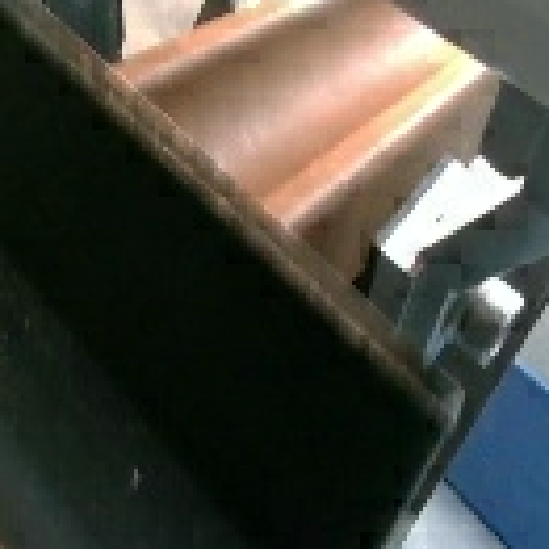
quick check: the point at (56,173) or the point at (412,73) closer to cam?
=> point at (56,173)
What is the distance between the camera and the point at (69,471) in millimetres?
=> 90
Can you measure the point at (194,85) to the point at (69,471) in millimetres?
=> 70
